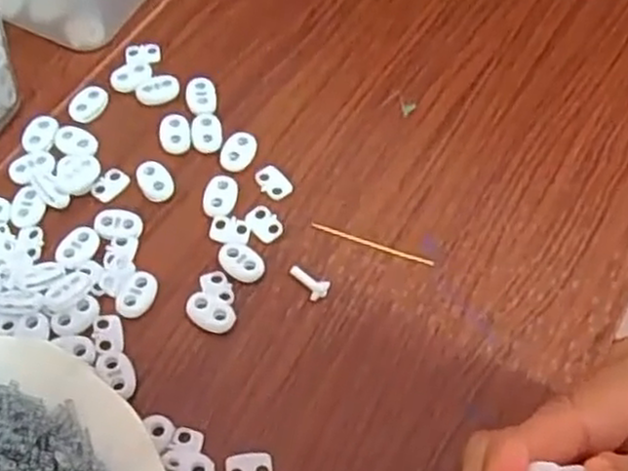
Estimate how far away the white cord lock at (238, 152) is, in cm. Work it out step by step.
Opposite edges: (238, 131), (238, 172)
Real size: about 2.0 cm
Size in the image = 172 - 131 = 41 px
Focal length: about 750 px
Distance from the camera = focal length * real size / size in the image = 750 * 2.0 / 41 = 36.6 cm
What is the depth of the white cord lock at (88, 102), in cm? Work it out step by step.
Opposite edges: (68, 104), (107, 104)
Real size: about 2.0 cm
Size in the image = 107 - 68 = 39 px
Distance from the camera = focal length * real size / size in the image = 750 * 2.0 / 39 = 38.5 cm
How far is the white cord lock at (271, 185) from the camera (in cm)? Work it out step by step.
Opposite edges: (260, 168), (285, 198)
Real size: about 1.9 cm
Size in the image = sqrt((285 - 260)^2 + (198 - 168)^2) = 39 px
Distance from the camera = focal length * real size / size in the image = 750 * 1.9 / 39 = 36.5 cm
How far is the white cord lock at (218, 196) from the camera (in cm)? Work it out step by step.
Opposite edges: (219, 175), (219, 217)
Real size: about 2.0 cm
Size in the image = 217 - 175 = 42 px
Distance from the camera = focal length * real size / size in the image = 750 * 2.0 / 42 = 35.7 cm
